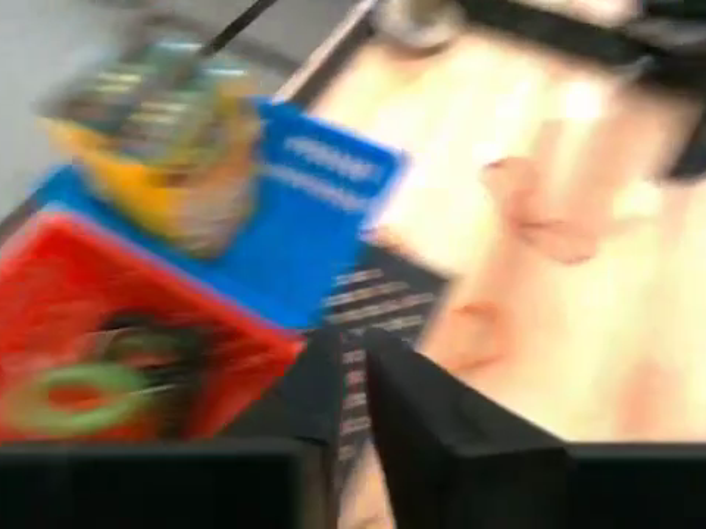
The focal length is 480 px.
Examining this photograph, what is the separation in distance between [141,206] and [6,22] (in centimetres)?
245.1

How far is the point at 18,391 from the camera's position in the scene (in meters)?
0.205

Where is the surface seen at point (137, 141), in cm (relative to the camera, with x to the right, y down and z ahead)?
(-8.9, -5.1, 18.9)

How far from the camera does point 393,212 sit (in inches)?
18.76

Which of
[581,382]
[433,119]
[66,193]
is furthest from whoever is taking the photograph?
[433,119]

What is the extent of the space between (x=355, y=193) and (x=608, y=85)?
1.582 ft

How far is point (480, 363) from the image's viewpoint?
15.77 inches

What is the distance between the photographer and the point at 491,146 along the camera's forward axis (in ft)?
1.755

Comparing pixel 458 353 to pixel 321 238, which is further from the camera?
pixel 458 353

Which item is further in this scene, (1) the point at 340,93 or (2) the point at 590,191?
(1) the point at 340,93

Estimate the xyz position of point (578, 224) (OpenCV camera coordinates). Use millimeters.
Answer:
(220, -40, 486)

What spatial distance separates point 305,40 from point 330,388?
2.155m

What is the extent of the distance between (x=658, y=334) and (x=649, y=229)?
115 mm

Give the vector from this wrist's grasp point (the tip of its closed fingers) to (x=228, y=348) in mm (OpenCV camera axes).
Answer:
(-59, 20, 111)

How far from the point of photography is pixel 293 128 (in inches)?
10.42

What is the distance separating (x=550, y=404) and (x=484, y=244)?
154 millimetres

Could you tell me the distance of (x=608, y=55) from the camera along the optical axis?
0.613 m

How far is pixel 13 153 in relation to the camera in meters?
1.565

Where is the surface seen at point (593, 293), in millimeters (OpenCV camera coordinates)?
(214, 26, 445)

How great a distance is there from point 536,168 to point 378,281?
32.4cm

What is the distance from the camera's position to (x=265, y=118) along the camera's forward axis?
0.879 ft

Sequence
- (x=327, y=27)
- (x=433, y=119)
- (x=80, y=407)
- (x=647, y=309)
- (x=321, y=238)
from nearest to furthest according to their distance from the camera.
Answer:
(x=80, y=407)
(x=321, y=238)
(x=647, y=309)
(x=433, y=119)
(x=327, y=27)

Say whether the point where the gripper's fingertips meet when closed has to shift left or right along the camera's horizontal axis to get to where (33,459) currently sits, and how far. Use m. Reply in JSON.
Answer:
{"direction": "left", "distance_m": 0.024}

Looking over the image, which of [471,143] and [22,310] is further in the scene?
[471,143]

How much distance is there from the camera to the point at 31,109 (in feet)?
5.516

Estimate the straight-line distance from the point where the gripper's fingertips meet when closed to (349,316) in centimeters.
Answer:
15.3

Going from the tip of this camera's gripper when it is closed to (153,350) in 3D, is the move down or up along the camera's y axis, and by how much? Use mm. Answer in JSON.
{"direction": "down", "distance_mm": 23}
